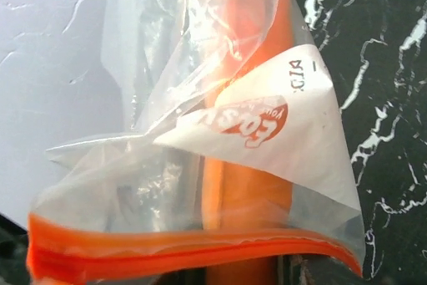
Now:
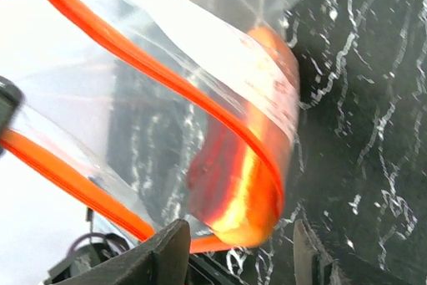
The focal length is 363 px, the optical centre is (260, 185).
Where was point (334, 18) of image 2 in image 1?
out of view
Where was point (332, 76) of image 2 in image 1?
out of view
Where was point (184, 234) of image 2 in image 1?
on the gripper
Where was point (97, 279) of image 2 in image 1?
on the gripper
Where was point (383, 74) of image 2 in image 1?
out of view
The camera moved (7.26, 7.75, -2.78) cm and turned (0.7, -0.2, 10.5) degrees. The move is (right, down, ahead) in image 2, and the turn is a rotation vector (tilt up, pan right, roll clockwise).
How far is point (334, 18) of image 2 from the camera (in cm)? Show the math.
Match in image 1: out of view, so can't triangulate
Estimated depth ≈ 30.9 cm
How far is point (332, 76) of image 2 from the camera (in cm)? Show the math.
Match in image 1: out of view, so can't triangulate
Estimated depth ≈ 31.2 cm
